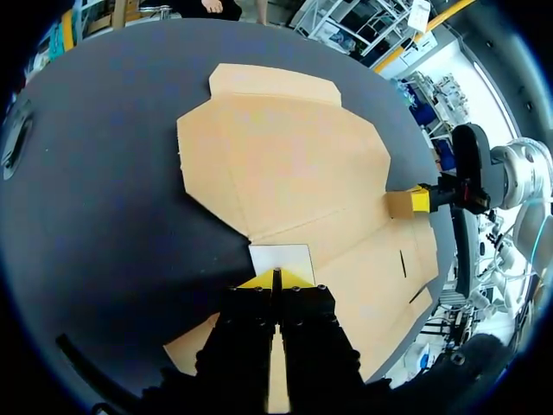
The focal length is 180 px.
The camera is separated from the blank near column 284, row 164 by 155 mm.
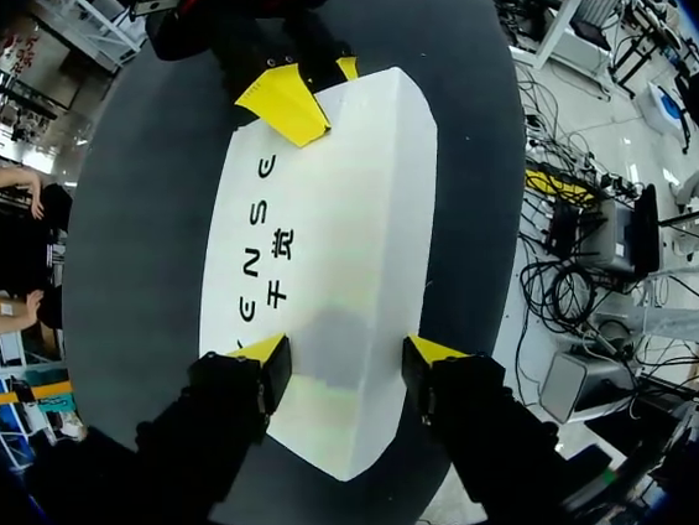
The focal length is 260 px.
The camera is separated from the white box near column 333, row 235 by 100 mm.
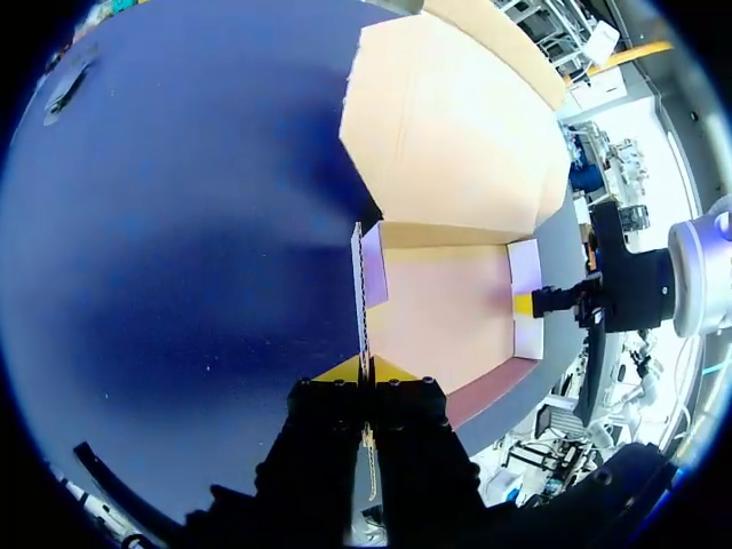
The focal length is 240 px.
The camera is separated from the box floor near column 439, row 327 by 189 mm.
